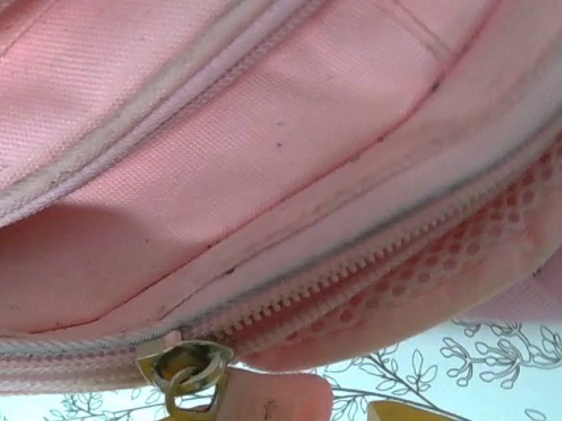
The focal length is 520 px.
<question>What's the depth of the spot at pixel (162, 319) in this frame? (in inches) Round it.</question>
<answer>4 in</answer>
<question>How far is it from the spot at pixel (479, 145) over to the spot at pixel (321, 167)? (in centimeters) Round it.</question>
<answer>3 cm</answer>
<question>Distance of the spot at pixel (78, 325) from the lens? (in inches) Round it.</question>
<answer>4 in</answer>
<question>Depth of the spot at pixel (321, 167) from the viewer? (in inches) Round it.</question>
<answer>4 in</answer>
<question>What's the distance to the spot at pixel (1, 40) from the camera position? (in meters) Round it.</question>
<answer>0.09 m</answer>
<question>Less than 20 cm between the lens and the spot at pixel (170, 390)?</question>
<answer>Yes</answer>
